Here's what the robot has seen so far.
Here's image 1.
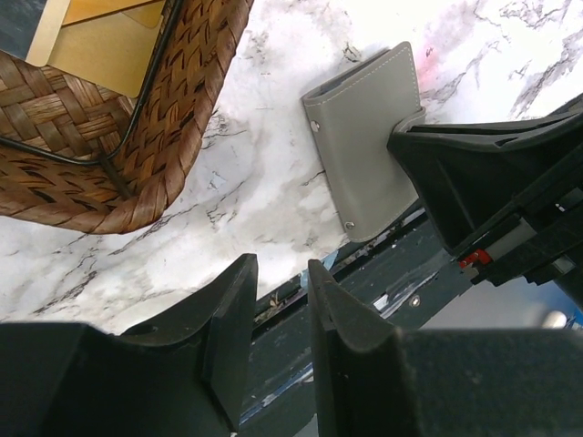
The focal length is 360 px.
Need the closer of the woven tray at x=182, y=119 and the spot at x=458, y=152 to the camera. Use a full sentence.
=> When the woven tray at x=182, y=119 and the spot at x=458, y=152 are compared by distance to the camera, the closer is the woven tray at x=182, y=119.
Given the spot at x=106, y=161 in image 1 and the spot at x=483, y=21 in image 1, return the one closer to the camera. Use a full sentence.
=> Weighing the spot at x=106, y=161 in image 1 against the spot at x=483, y=21 in image 1 for camera distance, the nearer is the spot at x=106, y=161 in image 1.
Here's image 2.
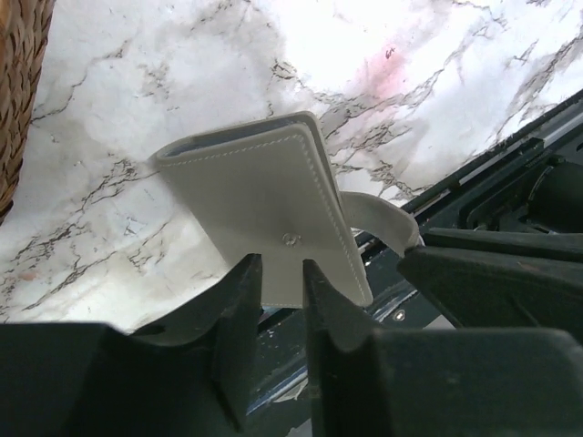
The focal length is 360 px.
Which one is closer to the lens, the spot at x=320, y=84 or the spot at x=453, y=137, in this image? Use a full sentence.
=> Of the spot at x=320, y=84 and the spot at x=453, y=137, the shallower in depth is the spot at x=320, y=84.
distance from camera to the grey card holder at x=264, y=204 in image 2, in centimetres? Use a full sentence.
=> The grey card holder at x=264, y=204 in image 2 sits 15.4 cm from the camera.
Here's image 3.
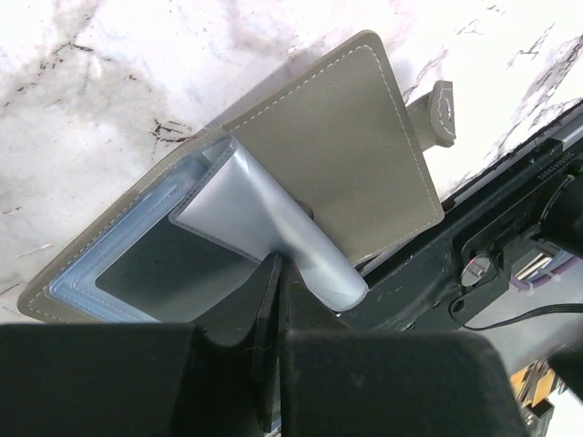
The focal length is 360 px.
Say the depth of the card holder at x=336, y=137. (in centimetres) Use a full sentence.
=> The camera sees the card holder at x=336, y=137 at a depth of 13.5 cm.
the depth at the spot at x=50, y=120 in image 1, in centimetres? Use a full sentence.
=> Measured from the camera, the spot at x=50, y=120 in image 1 is 13.6 cm away.
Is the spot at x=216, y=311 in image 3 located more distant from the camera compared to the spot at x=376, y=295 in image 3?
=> nope
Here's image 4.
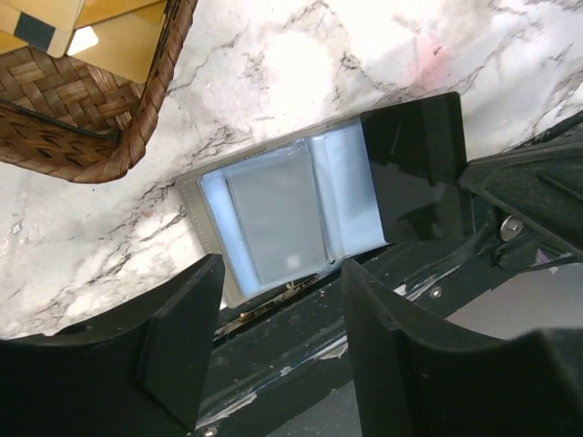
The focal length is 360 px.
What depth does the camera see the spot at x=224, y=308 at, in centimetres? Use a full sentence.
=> The spot at x=224, y=308 lies at roughly 26.2 cm from the camera.
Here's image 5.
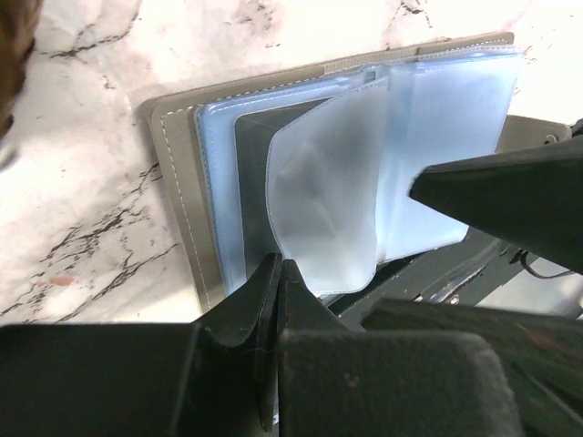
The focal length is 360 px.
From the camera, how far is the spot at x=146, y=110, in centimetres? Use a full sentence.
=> From where the picture was taken, the spot at x=146, y=110 is about 10.2 cm away.
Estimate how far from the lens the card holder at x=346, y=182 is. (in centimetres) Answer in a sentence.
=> The distance from the camera to the card holder at x=346, y=182 comes out to 14.9 cm.
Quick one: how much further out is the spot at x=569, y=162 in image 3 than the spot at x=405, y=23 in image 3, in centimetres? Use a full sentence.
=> The depth offset of the spot at x=569, y=162 in image 3 relative to the spot at x=405, y=23 in image 3 is 10.9 cm.
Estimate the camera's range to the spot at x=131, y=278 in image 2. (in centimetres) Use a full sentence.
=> The distance from the camera to the spot at x=131, y=278 in image 2 is 18.6 cm.
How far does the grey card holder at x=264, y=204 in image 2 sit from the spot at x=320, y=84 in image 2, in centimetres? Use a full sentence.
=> The distance from the spot at x=320, y=84 in image 2 to the grey card holder at x=264, y=204 in image 2 is 8.1 cm.
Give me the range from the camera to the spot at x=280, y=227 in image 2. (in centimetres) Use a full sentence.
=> From where the picture was taken, the spot at x=280, y=227 in image 2 is about 16.0 cm away.
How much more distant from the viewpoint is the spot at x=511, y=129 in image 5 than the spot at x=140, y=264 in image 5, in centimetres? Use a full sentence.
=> The depth gap between the spot at x=140, y=264 in image 5 and the farther spot at x=511, y=129 in image 5 is 7.0 cm.
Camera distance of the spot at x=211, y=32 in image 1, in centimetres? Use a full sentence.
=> The z-distance from the camera to the spot at x=211, y=32 in image 1 is 10.0 cm.
